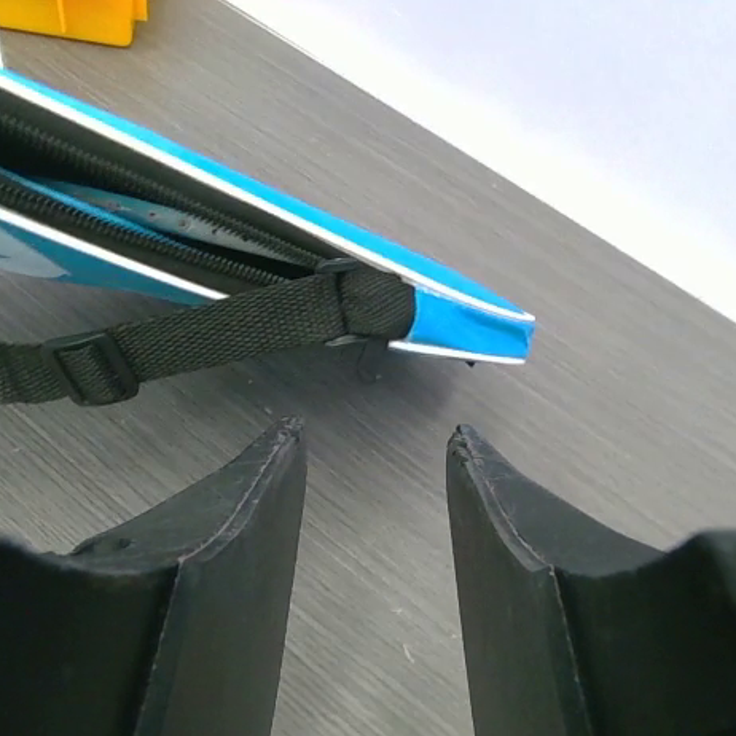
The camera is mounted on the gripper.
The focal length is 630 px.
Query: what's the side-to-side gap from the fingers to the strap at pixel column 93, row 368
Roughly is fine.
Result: Probably 8 centimetres left.
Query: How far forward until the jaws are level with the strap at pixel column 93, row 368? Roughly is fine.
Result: Approximately 3 centimetres.
